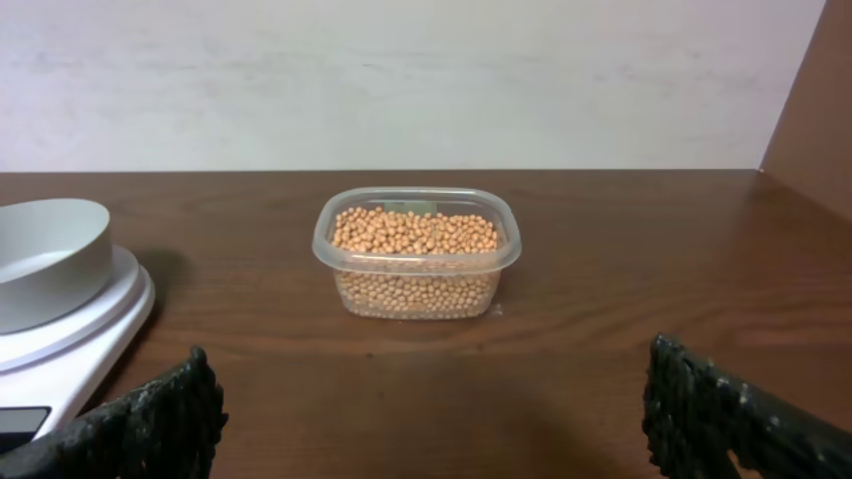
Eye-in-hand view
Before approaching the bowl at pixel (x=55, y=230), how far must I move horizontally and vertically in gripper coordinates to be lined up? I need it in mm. Shift 278 mm left and 58 mm down.
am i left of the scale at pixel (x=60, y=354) Nope
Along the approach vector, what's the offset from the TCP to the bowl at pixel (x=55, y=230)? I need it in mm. The bowl at pixel (x=55, y=230) is 221 mm ahead.
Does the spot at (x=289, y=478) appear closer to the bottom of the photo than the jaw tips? Yep.
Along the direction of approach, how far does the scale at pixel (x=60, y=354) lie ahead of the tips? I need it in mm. The scale at pixel (x=60, y=354): 146 mm.
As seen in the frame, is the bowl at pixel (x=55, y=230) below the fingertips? Nope.
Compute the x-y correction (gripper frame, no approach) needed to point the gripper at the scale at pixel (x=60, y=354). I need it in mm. Shift 234 mm left and 112 mm down.
